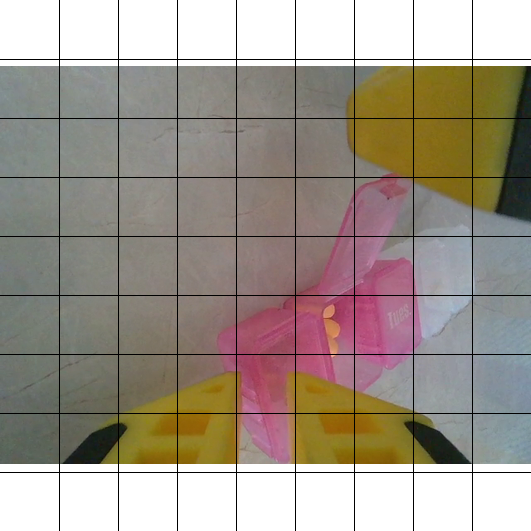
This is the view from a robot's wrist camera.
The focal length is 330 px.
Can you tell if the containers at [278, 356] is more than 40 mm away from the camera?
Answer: Yes
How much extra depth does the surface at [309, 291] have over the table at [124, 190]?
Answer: Approx. 37 mm
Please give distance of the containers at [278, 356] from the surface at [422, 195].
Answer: Approx. 138 mm
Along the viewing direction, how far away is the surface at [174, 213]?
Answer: Approx. 95 mm
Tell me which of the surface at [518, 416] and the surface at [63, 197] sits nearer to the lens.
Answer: The surface at [63, 197]
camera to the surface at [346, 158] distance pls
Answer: Approx. 142 mm
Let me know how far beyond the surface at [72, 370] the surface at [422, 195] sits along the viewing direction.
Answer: Approx. 101 mm
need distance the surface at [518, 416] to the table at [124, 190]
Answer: Approx. 372 mm
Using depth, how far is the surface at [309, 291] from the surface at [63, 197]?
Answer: Approx. 84 mm
